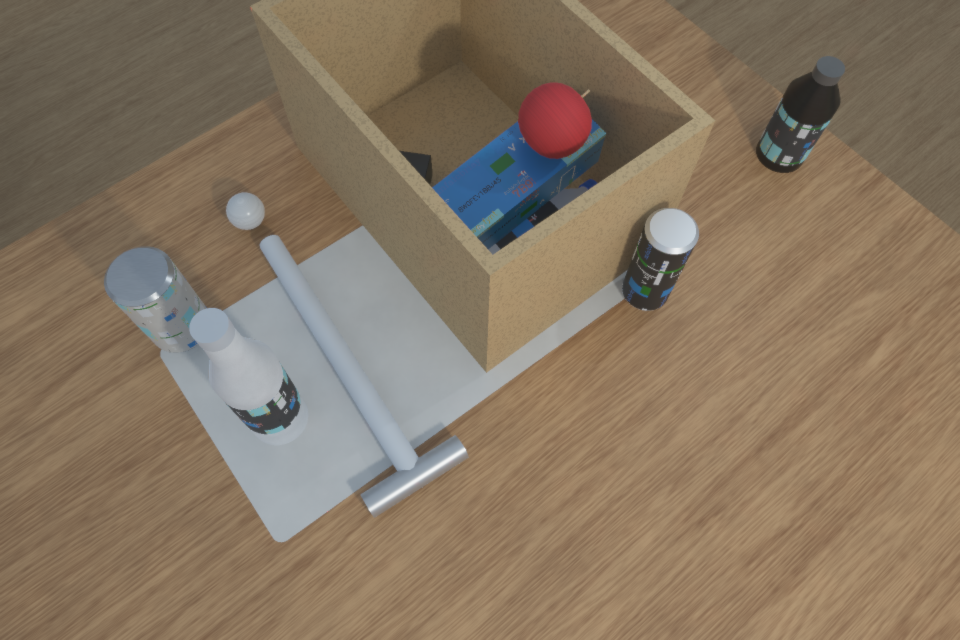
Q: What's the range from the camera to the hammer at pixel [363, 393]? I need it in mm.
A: 774 mm.
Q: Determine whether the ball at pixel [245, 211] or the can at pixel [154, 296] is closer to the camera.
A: The can.
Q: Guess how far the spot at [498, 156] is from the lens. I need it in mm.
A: 762 mm.
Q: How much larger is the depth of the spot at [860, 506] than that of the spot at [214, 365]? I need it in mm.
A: 130 mm.
